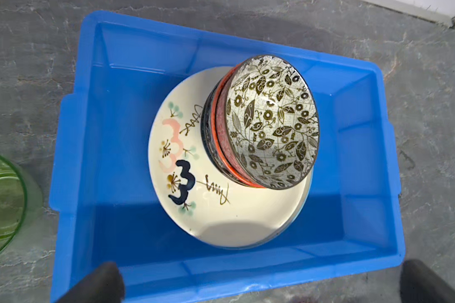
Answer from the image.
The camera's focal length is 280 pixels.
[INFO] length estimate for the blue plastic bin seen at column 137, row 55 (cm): 37.0
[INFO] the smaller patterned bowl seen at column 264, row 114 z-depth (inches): 12.2
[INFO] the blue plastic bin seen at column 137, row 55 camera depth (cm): 31.9
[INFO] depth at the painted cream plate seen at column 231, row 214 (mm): 330
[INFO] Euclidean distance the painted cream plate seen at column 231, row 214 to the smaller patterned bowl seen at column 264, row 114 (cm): 11.8
